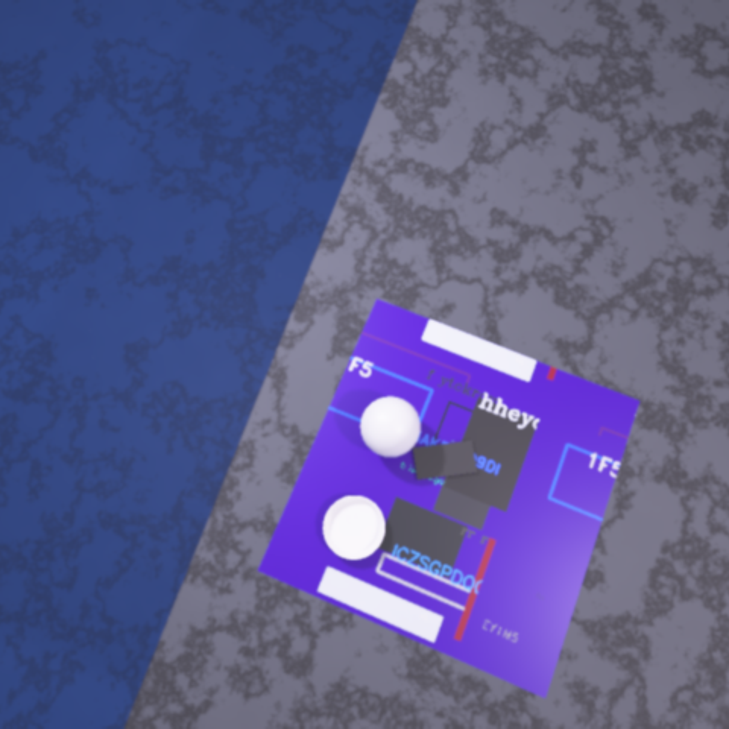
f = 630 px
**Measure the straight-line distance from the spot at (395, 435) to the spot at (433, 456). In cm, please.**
6.6

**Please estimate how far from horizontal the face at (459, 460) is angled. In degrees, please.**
0

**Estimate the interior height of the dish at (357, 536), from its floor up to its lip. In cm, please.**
0.9

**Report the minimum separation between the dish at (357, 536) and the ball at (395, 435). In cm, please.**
4.5

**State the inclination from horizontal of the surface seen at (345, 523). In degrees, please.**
0

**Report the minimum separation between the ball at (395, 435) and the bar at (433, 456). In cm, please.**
1.0

